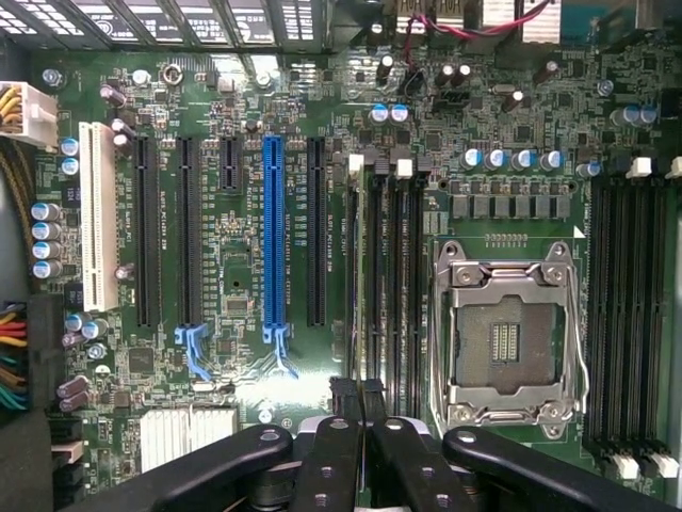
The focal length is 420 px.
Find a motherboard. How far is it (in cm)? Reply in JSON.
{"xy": [290, 224], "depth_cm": 20.9}
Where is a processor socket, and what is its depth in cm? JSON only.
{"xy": [505, 349], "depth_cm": 21.4}
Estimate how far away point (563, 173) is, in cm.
21.3
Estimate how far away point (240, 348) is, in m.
0.21
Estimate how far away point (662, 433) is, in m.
0.22
